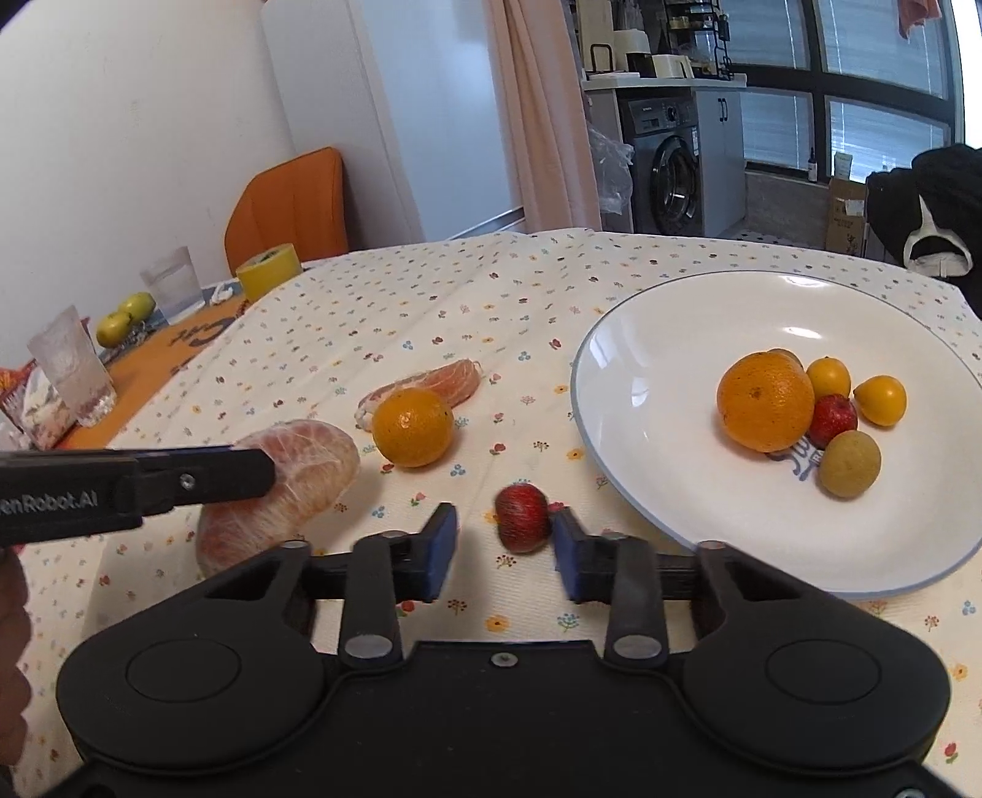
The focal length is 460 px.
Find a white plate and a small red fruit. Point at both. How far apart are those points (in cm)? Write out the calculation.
White plate: at (645, 430), depth ≈ 19.0 cm
Small red fruit: at (522, 517), depth ≈ 15.9 cm
Gap in the image plane ≈ 6.1 cm
Depth gap = 19.0 - 15.9 = 3.1 cm
Straight-line distance = √(gap in the image plane² + depth gap²) = √(6.1² + 3.1²) = 6.8 cm
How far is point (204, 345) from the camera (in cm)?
43.6
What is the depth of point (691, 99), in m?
1.49
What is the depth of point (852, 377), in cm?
19.0
